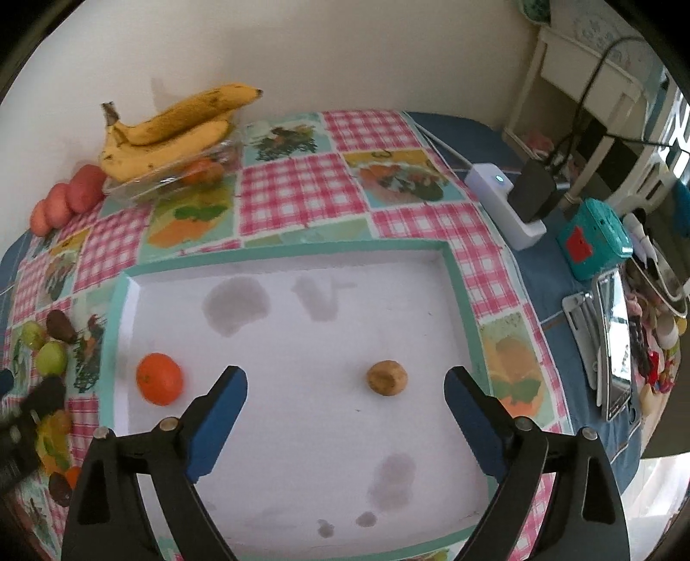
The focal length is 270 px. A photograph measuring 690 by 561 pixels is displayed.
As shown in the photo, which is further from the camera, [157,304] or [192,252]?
[192,252]

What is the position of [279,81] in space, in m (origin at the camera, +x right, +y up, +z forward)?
(-0.096, 0.321, 0.289)

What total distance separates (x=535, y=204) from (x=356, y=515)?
1.047 ft

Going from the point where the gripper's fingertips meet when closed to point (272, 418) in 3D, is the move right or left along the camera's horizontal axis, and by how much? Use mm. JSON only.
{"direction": "left", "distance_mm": 51}

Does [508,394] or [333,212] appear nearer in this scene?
[508,394]

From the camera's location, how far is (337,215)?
9.43 inches

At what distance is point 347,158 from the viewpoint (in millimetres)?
295

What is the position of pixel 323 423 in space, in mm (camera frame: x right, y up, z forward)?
(-14, -88, 168)

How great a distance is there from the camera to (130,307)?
0.186m

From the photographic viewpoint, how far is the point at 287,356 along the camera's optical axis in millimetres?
187

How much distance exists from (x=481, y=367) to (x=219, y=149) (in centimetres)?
30.6

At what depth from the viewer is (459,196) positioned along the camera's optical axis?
10.32 inches

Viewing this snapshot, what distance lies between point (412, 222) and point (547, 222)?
225 mm

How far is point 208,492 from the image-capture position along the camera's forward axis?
0.451ft

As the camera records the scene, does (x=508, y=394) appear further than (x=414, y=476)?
Yes

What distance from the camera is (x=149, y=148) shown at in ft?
0.717

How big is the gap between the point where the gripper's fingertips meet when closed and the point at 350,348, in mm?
63

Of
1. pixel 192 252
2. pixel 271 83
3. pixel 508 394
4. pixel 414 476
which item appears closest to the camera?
pixel 414 476

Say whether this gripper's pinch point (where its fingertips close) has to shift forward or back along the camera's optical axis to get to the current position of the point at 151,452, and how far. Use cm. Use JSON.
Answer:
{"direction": "back", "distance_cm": 7.8}

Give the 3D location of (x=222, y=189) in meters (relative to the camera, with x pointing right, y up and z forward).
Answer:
(-0.138, 0.122, 0.262)

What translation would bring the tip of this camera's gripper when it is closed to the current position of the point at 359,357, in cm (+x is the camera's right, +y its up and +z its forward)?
(1.0, -0.8, 6.0)

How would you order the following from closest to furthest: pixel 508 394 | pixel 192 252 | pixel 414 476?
pixel 414 476
pixel 508 394
pixel 192 252

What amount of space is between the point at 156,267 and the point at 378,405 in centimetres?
21.5

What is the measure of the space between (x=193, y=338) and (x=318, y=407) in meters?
0.114

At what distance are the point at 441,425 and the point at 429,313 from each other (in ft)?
0.295

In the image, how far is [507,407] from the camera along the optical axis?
0.581 feet

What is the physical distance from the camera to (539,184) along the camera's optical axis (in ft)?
0.628
